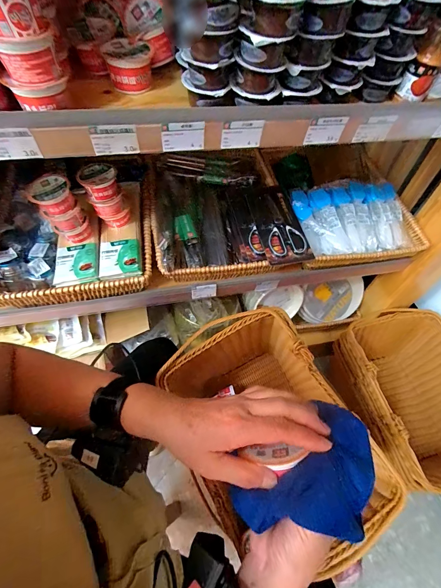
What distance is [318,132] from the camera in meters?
0.44

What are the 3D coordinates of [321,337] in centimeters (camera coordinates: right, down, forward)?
(39.2, 16.9, 110.1)

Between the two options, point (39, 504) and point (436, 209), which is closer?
point (39, 504)

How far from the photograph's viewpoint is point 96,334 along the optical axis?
2.820ft

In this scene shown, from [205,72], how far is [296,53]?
0.12m

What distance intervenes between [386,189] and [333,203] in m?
0.18

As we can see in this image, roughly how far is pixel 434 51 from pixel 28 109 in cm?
55.4

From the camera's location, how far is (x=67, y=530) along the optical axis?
20.6 centimetres

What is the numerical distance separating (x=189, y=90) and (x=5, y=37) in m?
0.20

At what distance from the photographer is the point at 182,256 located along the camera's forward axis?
71.3cm

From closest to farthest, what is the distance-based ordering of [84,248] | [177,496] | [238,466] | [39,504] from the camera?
[39,504] < [238,466] < [84,248] < [177,496]

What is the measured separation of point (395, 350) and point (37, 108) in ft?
4.05

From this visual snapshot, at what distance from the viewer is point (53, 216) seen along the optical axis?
1.824 feet

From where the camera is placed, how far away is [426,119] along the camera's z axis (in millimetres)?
459

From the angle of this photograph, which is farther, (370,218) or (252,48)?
(370,218)

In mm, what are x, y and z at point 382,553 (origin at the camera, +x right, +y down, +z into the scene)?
(493, 788, 863)

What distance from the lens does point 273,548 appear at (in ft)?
0.79

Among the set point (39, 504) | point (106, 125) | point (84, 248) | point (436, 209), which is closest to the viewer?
point (39, 504)

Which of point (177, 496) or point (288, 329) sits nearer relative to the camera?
point (288, 329)

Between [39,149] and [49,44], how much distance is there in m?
0.12

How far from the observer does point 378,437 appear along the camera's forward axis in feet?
2.69

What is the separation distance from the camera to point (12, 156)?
1.258 feet

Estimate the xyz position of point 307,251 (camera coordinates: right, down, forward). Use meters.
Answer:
(0.210, -0.102, 0.686)
